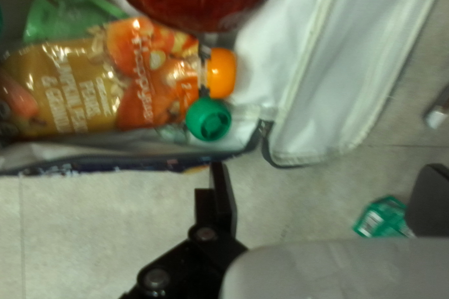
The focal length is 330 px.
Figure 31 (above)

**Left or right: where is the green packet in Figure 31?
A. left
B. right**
A

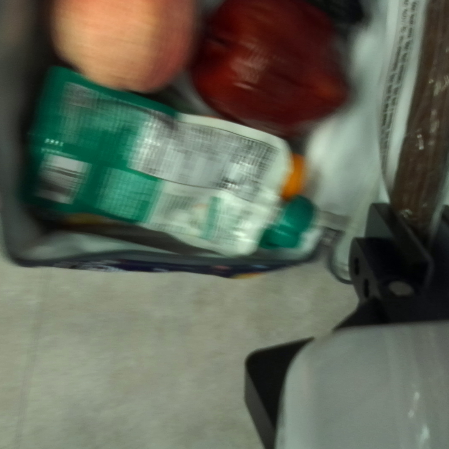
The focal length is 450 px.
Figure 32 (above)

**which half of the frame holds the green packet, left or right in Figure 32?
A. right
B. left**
B

